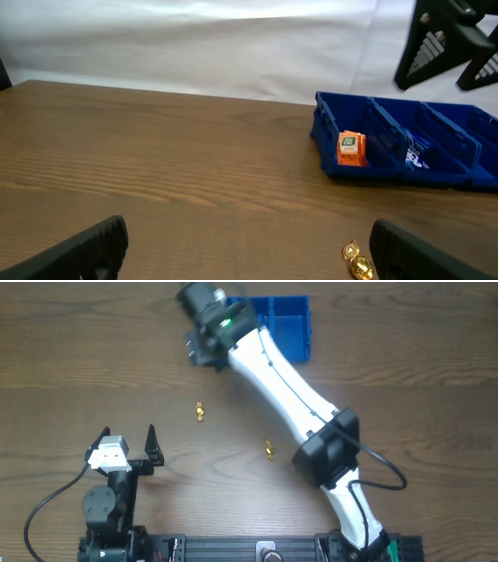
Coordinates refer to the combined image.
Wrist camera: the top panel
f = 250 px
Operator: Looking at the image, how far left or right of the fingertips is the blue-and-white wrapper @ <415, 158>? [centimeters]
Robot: right 25.6 centimeters
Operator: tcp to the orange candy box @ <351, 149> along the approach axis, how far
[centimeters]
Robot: ~27.0 centimeters
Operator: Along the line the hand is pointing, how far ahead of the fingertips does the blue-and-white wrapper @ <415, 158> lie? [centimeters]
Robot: ~29.2 centimeters
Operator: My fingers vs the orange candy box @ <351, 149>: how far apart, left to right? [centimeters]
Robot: right 14.4 centimeters
